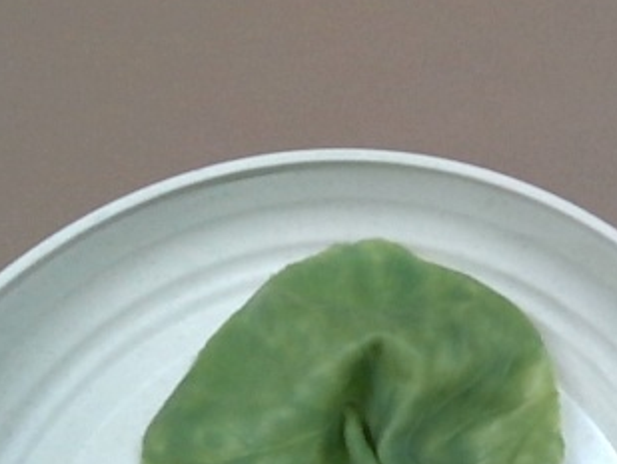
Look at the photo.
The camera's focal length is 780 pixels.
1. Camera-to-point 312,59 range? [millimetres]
Somewhere near 229 mm.
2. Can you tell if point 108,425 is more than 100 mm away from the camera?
yep
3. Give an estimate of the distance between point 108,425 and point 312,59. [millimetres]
Estimated: 114 mm.
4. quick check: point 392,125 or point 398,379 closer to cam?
point 398,379
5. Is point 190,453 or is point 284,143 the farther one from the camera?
It's point 284,143.
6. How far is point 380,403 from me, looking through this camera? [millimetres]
Around 160 mm.
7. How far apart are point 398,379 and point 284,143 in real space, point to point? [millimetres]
They're about 82 mm apart.
